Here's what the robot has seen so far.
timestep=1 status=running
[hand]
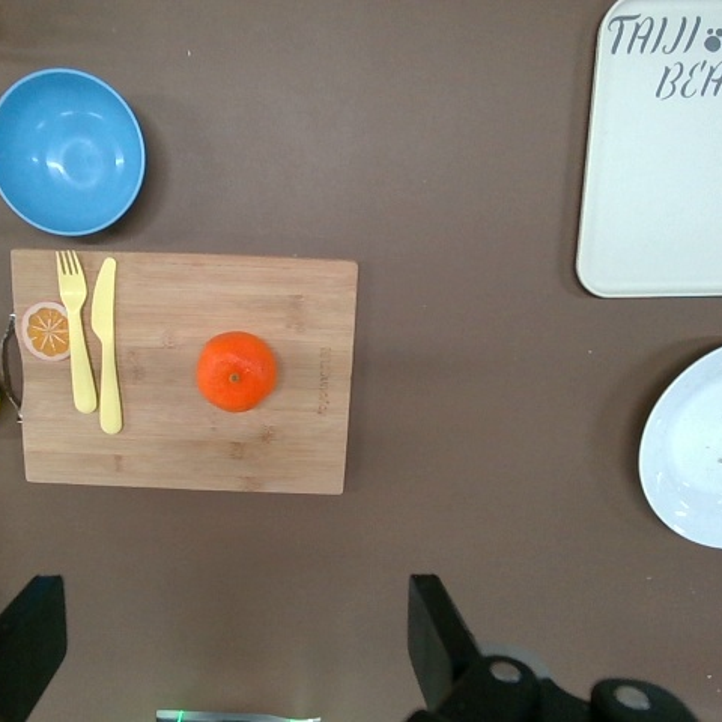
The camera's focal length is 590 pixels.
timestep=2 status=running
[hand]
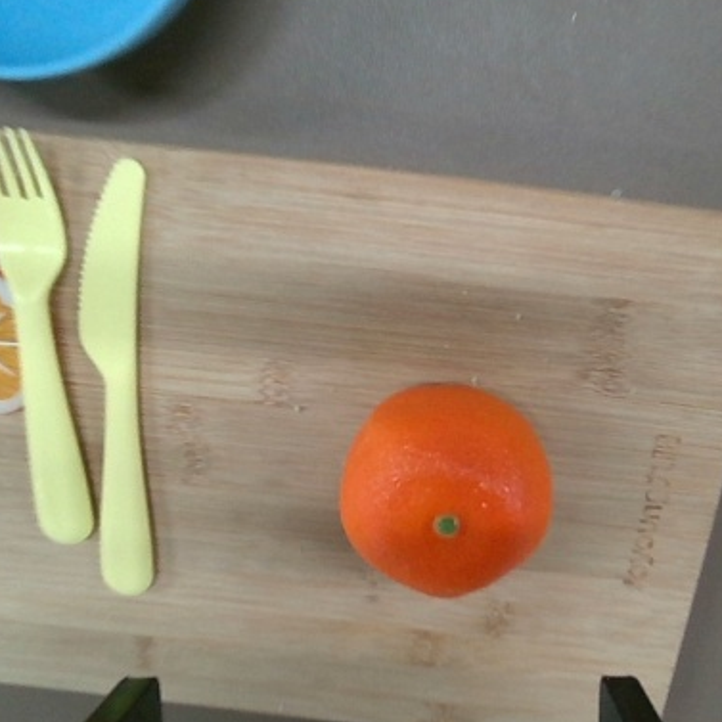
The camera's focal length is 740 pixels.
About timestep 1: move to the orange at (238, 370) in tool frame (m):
left: 0.023, then up: 0.028, then forward: 0.356
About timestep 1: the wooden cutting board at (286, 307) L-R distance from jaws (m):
right: 0.020
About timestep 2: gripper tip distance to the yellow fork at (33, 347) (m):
0.197
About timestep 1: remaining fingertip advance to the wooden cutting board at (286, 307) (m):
0.405
